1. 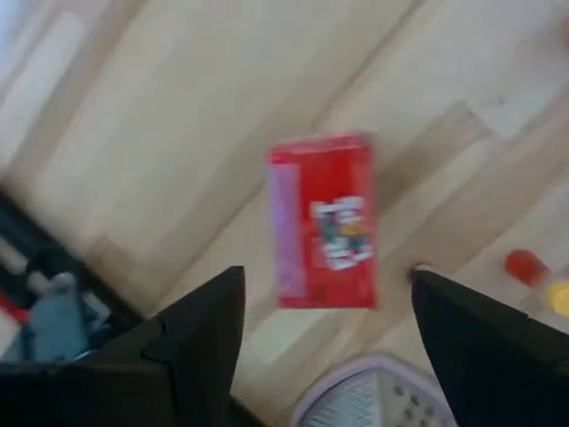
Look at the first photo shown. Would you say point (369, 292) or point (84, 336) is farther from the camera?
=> Looks like point (84, 336).
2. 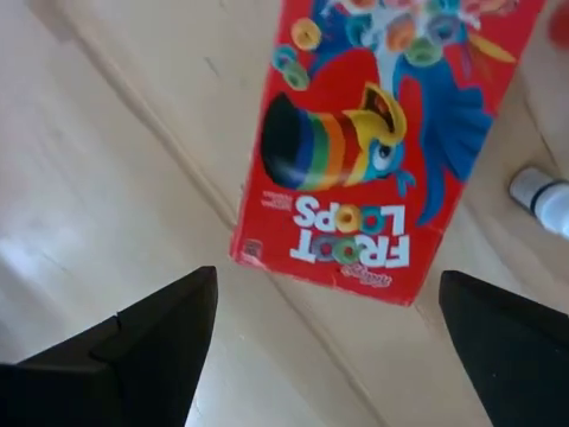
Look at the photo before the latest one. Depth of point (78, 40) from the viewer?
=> It's 276 millimeters away.
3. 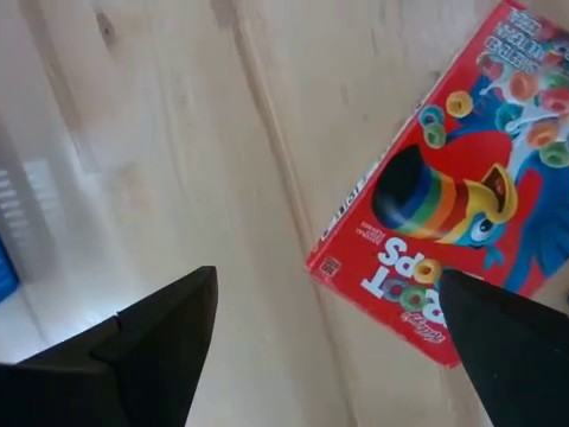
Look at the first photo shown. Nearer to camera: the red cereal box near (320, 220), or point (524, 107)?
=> The red cereal box near (320, 220) sits closer.
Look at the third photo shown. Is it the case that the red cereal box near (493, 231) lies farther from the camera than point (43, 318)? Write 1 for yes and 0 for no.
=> 0
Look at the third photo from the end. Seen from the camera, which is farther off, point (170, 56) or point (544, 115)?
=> Point (170, 56), by depth.
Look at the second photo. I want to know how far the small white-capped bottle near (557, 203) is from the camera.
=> Somewhere near 132 millimeters.
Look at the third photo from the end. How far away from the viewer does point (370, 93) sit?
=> Approximately 246 millimeters.
